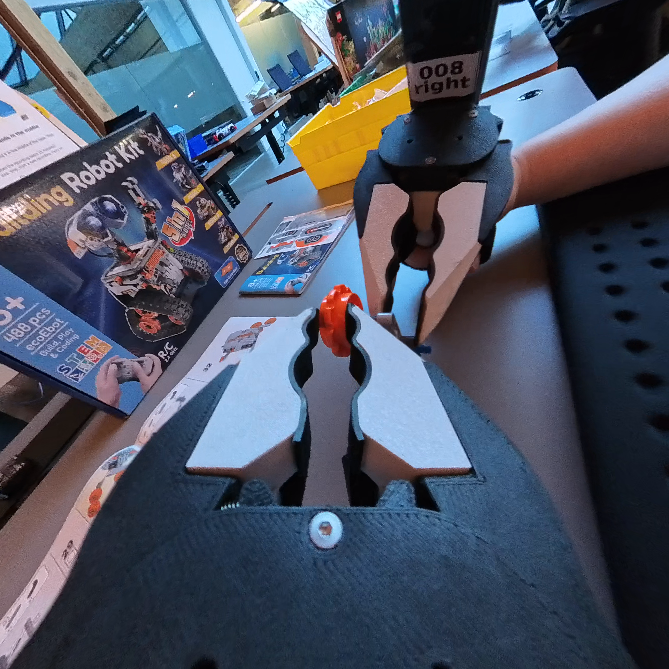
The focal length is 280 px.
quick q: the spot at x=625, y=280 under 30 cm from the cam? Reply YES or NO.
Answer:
YES
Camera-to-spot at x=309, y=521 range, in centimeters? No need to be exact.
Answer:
5 cm or so.
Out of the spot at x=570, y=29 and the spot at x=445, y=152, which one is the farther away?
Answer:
I'd go with the spot at x=570, y=29.
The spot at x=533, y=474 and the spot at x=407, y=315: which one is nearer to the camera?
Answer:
The spot at x=533, y=474 is nearer.
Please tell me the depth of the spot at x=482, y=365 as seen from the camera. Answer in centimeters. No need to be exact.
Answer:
Around 20 cm.
